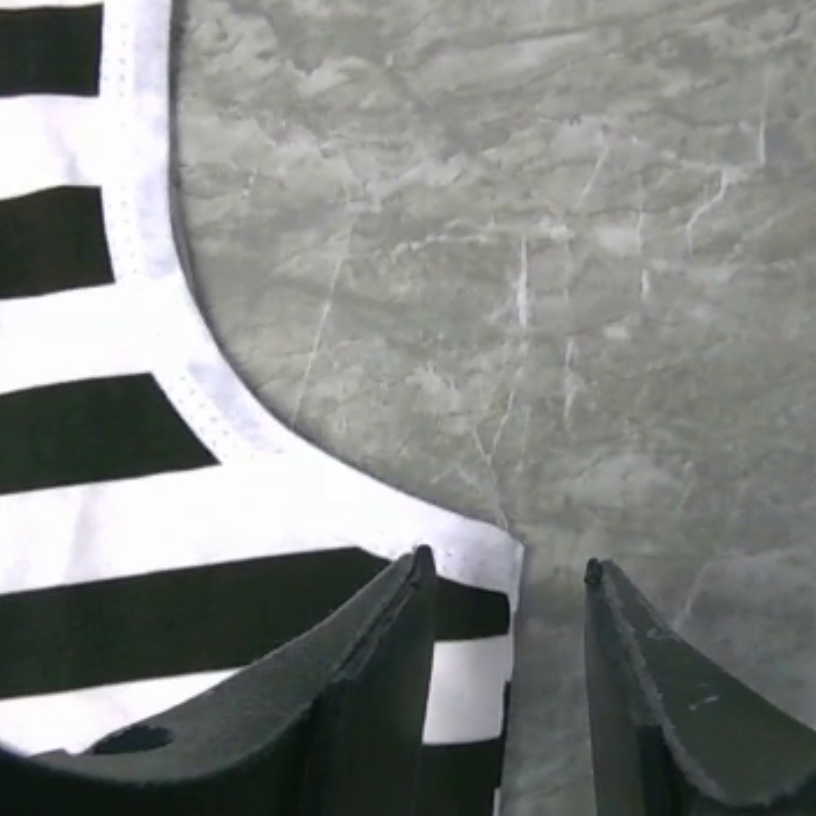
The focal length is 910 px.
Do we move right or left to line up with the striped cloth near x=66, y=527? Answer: Pretty sure it's left.
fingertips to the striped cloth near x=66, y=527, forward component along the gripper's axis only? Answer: About 1.9 cm, forward only.
